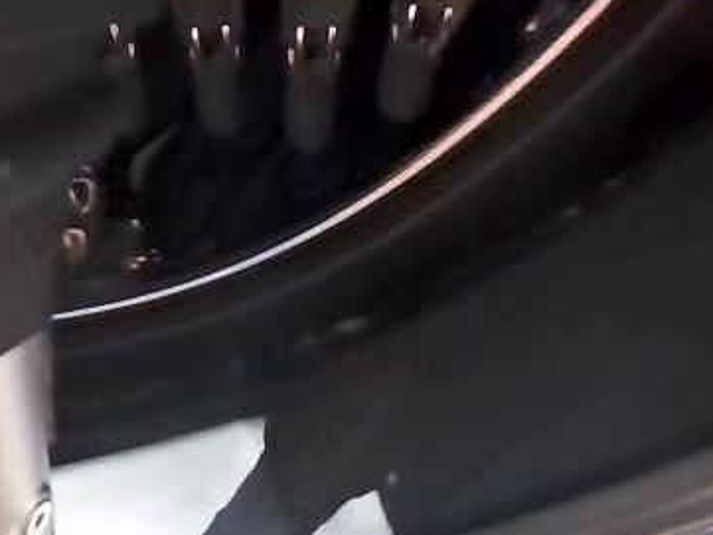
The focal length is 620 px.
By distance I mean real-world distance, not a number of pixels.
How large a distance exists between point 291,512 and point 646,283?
77 millimetres

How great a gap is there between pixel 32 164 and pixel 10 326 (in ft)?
0.06

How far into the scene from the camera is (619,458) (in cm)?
10.2

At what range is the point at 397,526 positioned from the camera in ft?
0.38

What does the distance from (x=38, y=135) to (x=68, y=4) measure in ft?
0.04

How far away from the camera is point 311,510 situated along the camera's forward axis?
125 mm

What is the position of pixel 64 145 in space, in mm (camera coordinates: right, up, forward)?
(-26, 11, 51)

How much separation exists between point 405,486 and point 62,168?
0.297 ft

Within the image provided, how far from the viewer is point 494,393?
4.71 inches

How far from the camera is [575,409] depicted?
110 millimetres

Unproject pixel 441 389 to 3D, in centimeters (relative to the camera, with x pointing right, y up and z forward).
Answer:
(1.6, -2.4, 12.7)

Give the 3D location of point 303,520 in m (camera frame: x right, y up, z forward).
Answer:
(-0.011, -0.051, 0.124)

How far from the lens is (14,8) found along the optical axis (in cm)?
4.3

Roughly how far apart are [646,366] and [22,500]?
0.300 feet

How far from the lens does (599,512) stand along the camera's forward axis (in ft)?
0.33

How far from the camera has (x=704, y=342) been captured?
10.2cm

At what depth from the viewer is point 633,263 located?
0.12m
